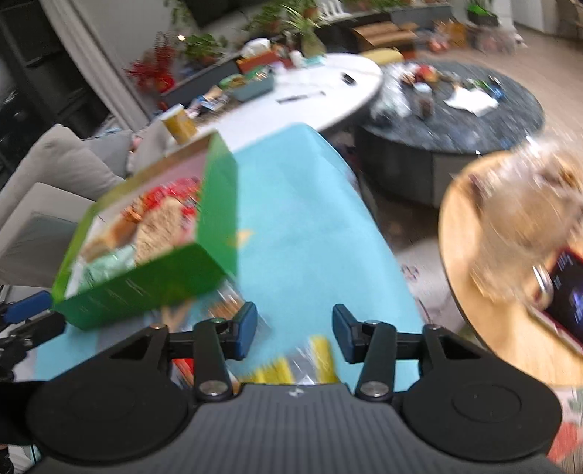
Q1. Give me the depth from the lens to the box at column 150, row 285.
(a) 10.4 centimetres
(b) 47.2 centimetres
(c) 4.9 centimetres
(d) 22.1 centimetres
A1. d

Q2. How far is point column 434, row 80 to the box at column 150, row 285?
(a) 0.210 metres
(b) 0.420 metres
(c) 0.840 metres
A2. c

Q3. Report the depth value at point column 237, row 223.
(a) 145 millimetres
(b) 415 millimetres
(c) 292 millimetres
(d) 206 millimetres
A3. c

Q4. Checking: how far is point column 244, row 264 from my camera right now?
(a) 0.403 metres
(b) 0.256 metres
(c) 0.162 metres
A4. b

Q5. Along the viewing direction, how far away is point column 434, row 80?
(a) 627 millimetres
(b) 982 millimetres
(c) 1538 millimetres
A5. a

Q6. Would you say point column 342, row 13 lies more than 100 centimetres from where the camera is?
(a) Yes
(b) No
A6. a

